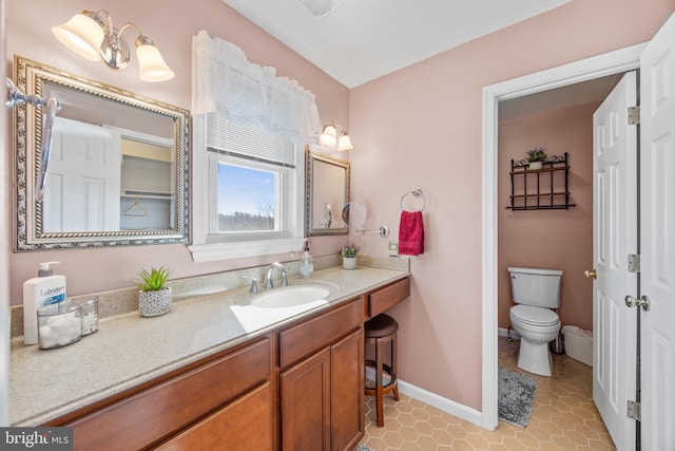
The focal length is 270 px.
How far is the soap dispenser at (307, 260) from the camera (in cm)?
183.5
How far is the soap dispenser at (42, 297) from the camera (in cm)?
84.7
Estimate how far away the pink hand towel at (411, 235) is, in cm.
188.1
